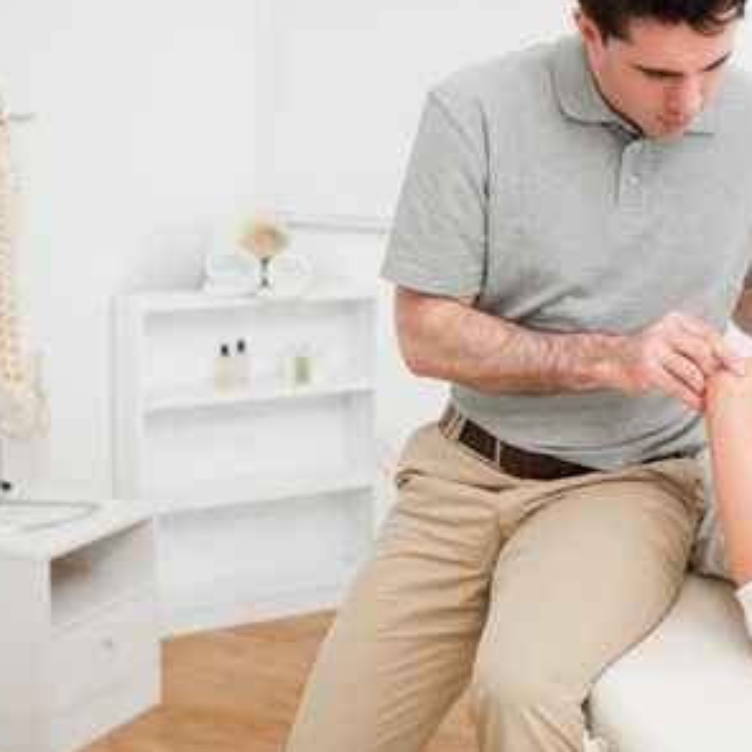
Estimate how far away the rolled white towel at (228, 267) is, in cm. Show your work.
Endpoints: (202, 271), (262, 271)
Actual size ~ 14.6 cm
Size in pixels = 262 - 202 = 60 px
Focal length ~ 1260 px
Distance from the camera = focal length * actual size / size in pixels = 1260 * 14.6 / 60 = 306.6 cm
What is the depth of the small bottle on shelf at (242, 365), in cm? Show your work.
Endpoints: (241, 338), (244, 386)
Actual size ~ 11.8 cm
Size in pixels = sqrt((244 - 241)**2 + (386 - 338)**2) = 48 px
Distance from the camera = focal length * actual size / size in pixels = 1260 * 11.8 / 48 = 309.8 cm
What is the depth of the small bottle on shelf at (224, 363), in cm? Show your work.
Endpoints: (224, 342), (224, 390)
Actual size ~ 11.6 cm
Size in pixels = 390 - 342 = 48 px
Distance from the camera = focal length * actual size / size in pixels = 1260 * 11.6 / 48 = 304.5 cm
